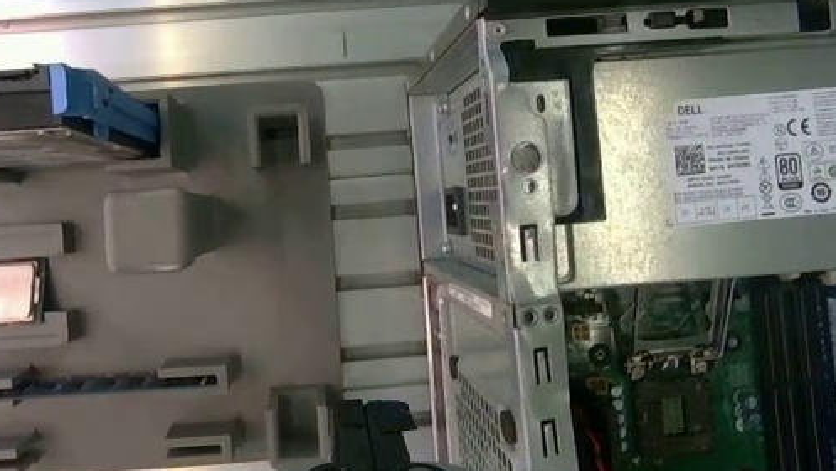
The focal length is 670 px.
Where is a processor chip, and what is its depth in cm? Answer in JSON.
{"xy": [9, 285], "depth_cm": 35.6}
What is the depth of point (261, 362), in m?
0.367
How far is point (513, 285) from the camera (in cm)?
20.7
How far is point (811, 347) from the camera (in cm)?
35.9
